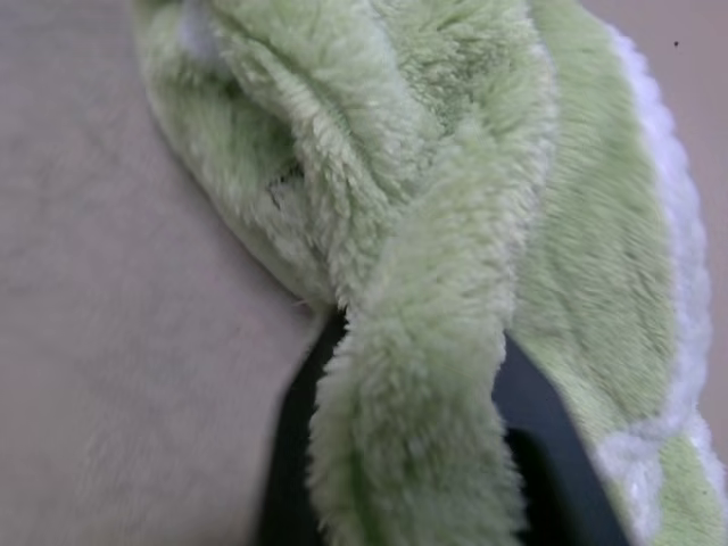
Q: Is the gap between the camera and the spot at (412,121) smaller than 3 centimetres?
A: No.
